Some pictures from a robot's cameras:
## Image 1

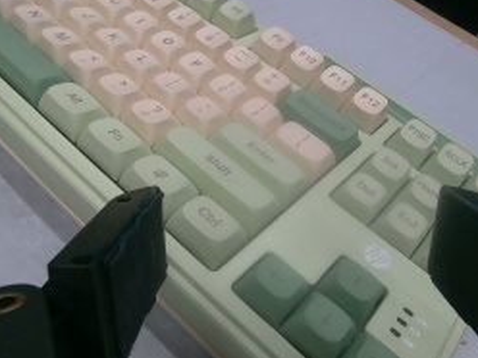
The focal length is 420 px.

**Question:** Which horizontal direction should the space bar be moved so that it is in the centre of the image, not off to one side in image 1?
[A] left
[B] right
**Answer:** B

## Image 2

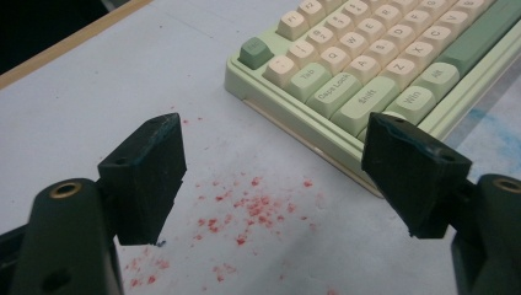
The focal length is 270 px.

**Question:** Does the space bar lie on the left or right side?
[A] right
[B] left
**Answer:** A

